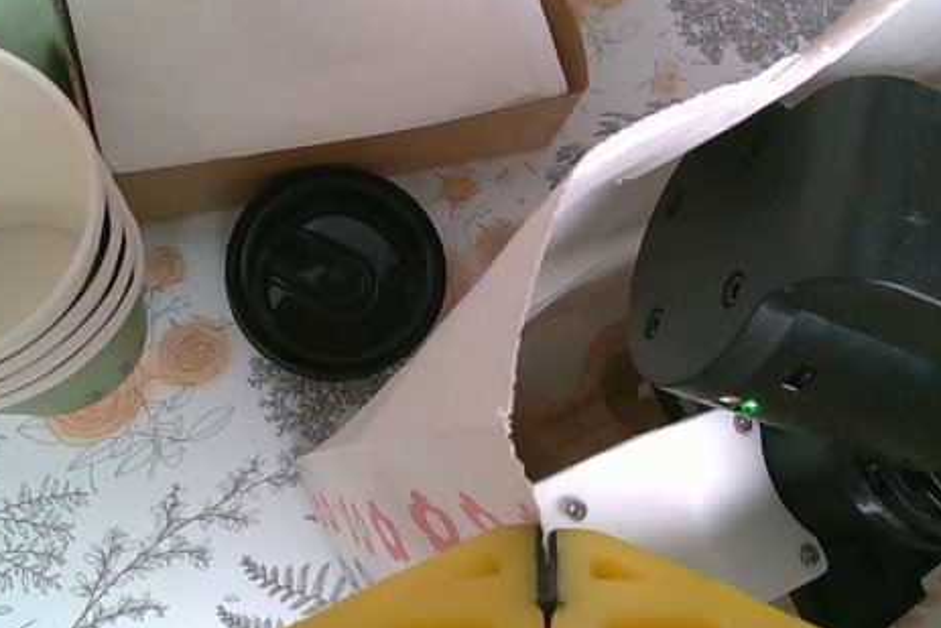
Which way must the cardboard box at (161,194) move to reach the black lid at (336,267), left or right?
=> right
Robot gripper fingers open to 8 inches: is the black lid too wide to fit between them?
=> no
